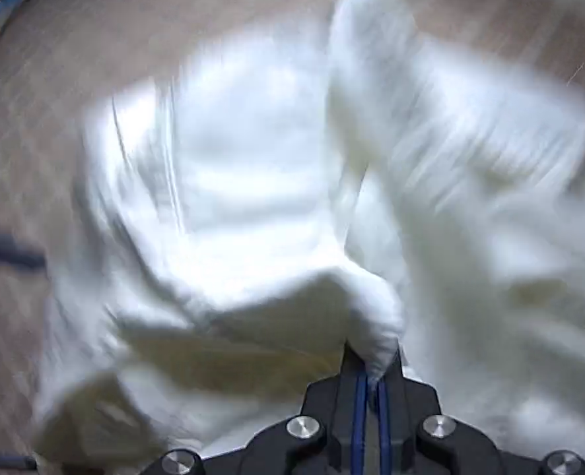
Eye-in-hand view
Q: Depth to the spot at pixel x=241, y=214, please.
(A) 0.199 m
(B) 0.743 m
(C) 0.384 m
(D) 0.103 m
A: (A)
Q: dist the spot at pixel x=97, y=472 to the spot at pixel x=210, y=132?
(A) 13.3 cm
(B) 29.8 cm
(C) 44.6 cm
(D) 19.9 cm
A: (D)
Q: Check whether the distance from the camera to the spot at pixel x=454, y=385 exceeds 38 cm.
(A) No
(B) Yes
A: (A)
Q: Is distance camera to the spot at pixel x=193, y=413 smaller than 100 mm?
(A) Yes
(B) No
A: (B)
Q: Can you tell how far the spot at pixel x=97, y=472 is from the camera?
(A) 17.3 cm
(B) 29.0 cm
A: (A)
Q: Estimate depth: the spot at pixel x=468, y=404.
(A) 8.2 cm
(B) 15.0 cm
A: (B)
